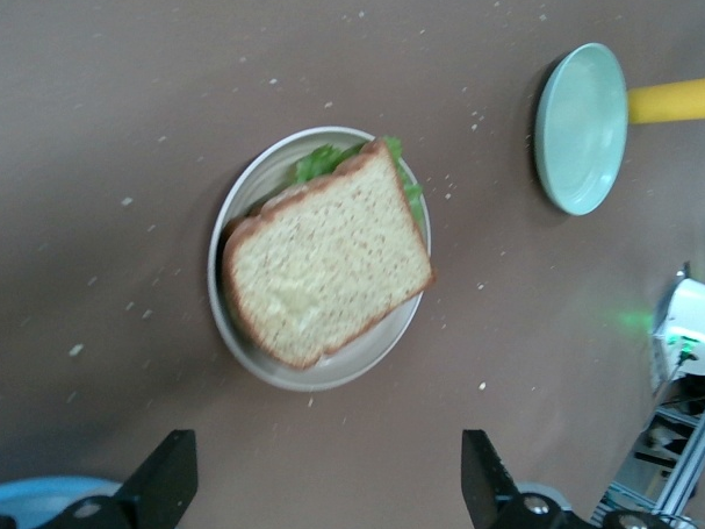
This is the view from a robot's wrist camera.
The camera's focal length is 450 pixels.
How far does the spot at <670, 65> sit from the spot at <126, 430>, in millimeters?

~886mm

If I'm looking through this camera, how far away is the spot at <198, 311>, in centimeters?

~31.0cm

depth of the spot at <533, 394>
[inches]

~23.9in

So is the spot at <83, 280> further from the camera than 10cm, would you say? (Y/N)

Y

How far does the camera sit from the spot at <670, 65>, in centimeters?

~70.8cm

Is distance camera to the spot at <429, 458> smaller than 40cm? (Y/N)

N

